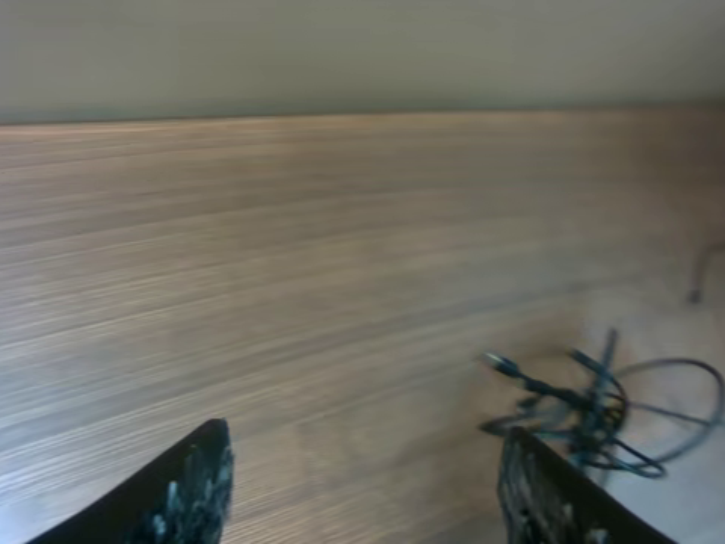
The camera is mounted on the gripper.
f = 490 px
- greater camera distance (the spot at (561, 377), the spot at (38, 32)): the spot at (561, 377)
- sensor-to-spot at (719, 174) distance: 659 mm
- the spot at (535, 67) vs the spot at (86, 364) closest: the spot at (86, 364)
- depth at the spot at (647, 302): 517 mm
